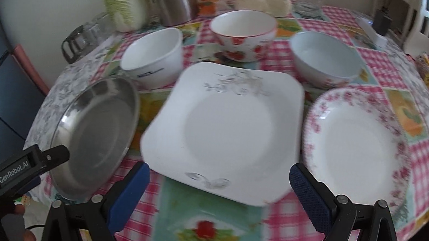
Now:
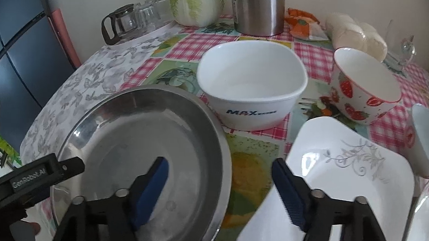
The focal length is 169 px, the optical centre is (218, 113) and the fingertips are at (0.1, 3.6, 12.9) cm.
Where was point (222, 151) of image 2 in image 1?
[136, 98]
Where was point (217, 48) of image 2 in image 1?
[136, 42]
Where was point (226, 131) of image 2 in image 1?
[147, 92]
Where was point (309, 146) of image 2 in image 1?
[190, 83]
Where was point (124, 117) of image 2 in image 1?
[89, 105]
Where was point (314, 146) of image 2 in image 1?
[194, 83]
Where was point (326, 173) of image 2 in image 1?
[207, 98]
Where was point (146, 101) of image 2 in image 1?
[101, 90]
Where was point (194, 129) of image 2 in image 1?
[128, 96]
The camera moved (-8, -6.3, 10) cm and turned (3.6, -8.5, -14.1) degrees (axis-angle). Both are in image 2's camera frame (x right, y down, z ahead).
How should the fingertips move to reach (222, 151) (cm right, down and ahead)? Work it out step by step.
Match in image 1: (136, 98)
Lens distortion: too large to triangulate
Estimated depth ≈ 13.6 cm
Right of the camera = (x − centre x) × depth / focal length = (222 − 218) × 13.6 / 169 = 0.3 cm
Down from the camera = (y − centre y) × depth / focal length = (151 − 113) × 13.6 / 169 = 3.1 cm
From the fingertips = (right, down, depth) − fingertips = (0.3, 3.1, 13.6) − (0.1, 3.6, 12.9) = (0.2, -0.5, 0.7) cm
Between the fingers? maybe
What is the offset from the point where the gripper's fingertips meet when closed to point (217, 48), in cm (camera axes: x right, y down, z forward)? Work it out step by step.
Match in image 1: (136, 42)
Lens distortion: too large to triangulate
Estimated depth ≈ 19.3 cm
Right of the camera ≈ -0.1 cm
Down from the camera ≈ -8.0 cm
From the fingertips = (right, down, depth) − fingertips = (-0.1, -8.0, 19.3) − (0.1, 3.6, 12.9) = (-0.2, -11.6, 6.4) cm
Between the fingers? no
